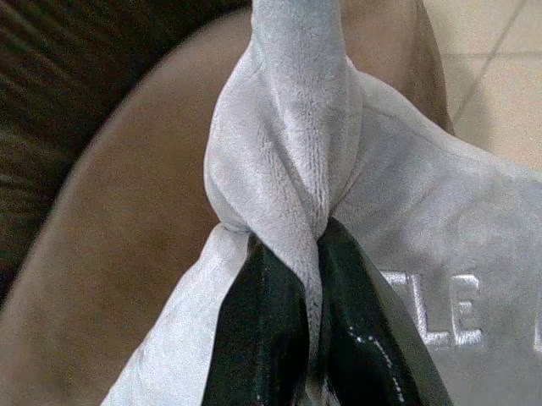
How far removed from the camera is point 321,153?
0.08m

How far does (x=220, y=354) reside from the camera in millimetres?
62

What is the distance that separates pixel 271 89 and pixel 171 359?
110 mm

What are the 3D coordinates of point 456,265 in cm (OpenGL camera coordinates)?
(6.6, -2.3, -12.3)

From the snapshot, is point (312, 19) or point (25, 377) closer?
point (312, 19)

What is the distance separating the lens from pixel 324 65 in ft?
0.26

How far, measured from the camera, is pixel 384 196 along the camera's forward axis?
11.7 cm

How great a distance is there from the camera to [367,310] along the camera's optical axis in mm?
63

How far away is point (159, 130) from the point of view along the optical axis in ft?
1.10

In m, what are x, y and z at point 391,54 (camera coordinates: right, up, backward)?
(0.102, 0.123, -0.290)

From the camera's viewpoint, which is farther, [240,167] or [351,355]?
[240,167]

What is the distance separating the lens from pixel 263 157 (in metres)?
0.08

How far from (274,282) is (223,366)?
0.02 m

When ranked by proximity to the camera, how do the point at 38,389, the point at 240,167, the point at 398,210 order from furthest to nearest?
the point at 38,389 > the point at 398,210 > the point at 240,167

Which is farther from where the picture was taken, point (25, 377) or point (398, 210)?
point (25, 377)

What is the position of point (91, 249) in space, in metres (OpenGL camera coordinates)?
(-0.162, -0.044, -0.311)

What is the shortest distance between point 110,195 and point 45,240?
107mm

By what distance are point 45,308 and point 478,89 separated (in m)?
0.71

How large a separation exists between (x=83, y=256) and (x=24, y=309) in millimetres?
89

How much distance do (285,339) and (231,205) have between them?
0.116 feet

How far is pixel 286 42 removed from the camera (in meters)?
0.08

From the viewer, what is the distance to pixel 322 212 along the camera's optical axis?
0.08 meters

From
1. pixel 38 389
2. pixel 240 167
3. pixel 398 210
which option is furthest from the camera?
pixel 38 389
